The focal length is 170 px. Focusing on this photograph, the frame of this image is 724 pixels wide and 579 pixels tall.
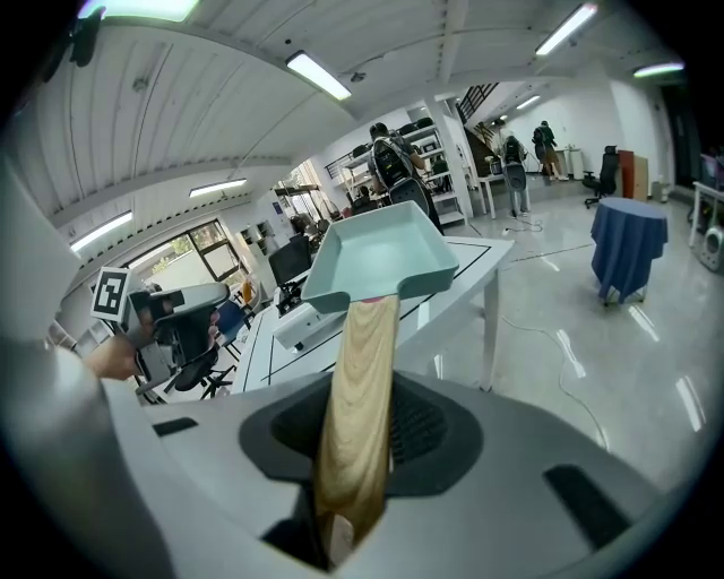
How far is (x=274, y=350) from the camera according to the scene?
0.406 m

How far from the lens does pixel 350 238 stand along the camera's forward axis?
0.254 metres

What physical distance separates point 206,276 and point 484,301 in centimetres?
516.6

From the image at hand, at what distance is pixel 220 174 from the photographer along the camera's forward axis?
2381 mm

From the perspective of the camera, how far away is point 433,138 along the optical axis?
2422 mm

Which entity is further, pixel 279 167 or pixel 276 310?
pixel 279 167

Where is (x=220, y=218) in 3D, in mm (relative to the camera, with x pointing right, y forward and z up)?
(-3766, 3595, 1799)

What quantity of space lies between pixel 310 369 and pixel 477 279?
377 mm

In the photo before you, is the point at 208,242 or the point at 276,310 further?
the point at 208,242

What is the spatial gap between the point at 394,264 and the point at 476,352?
1.126 m

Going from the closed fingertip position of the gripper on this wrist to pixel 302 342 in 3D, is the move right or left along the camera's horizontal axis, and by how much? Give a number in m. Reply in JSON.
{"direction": "left", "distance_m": 0.134}

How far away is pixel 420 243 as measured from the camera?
19.8cm

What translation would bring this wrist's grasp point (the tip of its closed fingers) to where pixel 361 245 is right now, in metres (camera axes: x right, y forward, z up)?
(0.006, 0.126, 0.109)

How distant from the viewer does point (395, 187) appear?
1394 millimetres

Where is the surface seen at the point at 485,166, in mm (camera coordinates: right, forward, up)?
(3745, 3855, 3621)

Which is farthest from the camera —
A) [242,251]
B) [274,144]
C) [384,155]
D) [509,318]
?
[242,251]

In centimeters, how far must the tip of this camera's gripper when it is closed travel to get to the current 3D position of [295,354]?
30.0

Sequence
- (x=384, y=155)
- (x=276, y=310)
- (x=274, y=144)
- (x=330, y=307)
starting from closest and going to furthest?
1. (x=330, y=307)
2. (x=276, y=310)
3. (x=384, y=155)
4. (x=274, y=144)

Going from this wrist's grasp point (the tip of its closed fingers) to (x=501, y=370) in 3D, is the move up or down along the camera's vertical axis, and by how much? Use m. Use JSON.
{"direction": "down", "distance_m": 0.429}

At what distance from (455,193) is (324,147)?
2954 millimetres

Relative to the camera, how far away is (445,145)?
2.340 metres

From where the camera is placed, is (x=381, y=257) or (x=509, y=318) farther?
(x=509, y=318)

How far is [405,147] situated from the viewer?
1.310 metres

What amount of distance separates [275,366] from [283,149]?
4255 millimetres

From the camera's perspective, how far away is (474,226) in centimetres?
247.7

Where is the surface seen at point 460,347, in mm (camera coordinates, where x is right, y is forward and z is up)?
(666, 1019, -413)

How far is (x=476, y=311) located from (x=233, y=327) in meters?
2.467
